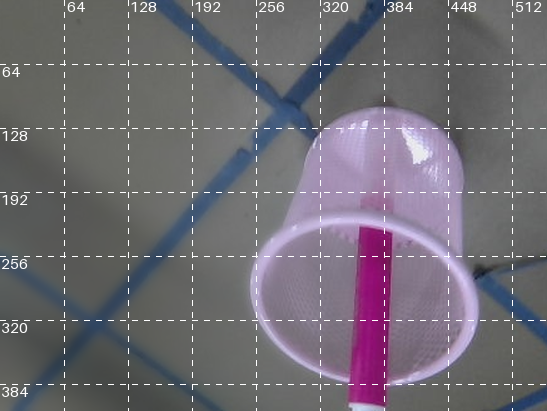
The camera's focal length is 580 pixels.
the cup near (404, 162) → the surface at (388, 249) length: 3.8 cm.
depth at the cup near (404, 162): 24.7 cm.
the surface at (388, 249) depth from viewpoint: 24.4 cm.
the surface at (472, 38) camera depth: 25.7 cm.
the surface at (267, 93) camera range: 29.4 cm.
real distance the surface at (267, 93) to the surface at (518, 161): 12.7 cm.
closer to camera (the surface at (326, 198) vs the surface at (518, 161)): The surface at (326, 198).
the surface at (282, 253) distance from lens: 25.4 cm.
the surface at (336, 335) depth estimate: 27.0 cm.
